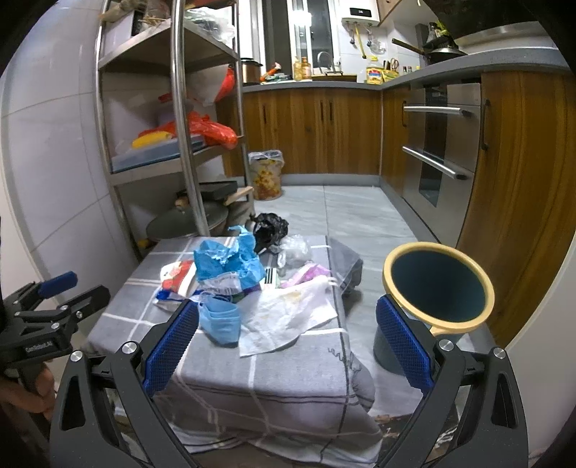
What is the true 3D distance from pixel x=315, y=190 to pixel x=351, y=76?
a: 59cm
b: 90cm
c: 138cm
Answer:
b
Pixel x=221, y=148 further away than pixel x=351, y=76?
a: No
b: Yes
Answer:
a
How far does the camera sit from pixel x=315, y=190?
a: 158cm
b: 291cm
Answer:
a
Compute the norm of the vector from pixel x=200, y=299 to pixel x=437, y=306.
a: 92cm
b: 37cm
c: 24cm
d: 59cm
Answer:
d
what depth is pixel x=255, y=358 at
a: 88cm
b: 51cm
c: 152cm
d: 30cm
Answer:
d
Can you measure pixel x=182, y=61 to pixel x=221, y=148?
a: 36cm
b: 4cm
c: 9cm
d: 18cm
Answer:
a
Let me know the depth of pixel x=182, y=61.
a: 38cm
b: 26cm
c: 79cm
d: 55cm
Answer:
a
